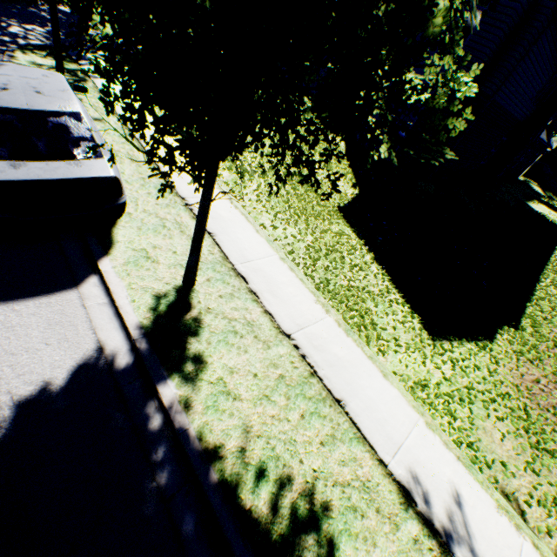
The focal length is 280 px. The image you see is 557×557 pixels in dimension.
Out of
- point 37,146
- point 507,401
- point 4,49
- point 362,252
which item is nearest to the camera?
point 37,146

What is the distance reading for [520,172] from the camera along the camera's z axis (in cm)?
2795

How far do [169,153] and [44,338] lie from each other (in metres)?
2.90

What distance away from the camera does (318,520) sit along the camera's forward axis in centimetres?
308

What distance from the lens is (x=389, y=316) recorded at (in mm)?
6270

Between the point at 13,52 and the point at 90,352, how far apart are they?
1065cm

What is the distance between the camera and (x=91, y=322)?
149 inches

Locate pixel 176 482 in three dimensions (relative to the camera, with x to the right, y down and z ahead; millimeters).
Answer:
(-1083, 2161, 2949)

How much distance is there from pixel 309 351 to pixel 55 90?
18.8 feet

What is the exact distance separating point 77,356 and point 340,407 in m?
3.60

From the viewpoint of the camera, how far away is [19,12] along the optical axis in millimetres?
11109

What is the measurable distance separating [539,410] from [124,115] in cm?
860

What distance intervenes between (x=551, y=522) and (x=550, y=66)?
17.7m

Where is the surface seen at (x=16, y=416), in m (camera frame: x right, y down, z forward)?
(-2.67, 1.41, 2.84)

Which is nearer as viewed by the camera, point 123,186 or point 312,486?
point 312,486

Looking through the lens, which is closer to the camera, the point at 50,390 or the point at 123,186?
the point at 50,390

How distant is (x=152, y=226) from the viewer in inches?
210

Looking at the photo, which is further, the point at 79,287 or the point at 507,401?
the point at 507,401

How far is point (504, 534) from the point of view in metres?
3.72

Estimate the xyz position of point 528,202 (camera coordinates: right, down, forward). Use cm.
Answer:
(1849, -563, 2058)

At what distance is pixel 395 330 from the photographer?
595 cm

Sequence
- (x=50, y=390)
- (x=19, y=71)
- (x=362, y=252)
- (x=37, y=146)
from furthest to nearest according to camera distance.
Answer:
1. (x=362, y=252)
2. (x=19, y=71)
3. (x=37, y=146)
4. (x=50, y=390)

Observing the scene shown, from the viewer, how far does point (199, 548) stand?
267 cm
